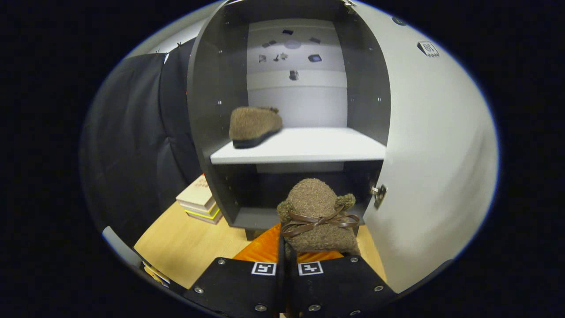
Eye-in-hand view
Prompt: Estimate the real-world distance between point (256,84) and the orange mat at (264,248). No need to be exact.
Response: Roughly 507 mm.

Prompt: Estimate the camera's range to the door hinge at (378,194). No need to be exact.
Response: Roughly 246 mm.

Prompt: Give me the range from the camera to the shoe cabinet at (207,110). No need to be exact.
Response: Roughly 226 mm.

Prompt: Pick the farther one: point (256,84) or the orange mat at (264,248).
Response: Point (256,84).

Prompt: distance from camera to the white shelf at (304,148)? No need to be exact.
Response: Roughly 265 mm.

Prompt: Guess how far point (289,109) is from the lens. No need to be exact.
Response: Roughly 451 mm.

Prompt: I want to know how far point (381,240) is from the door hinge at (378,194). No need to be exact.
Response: Roughly 114 mm.

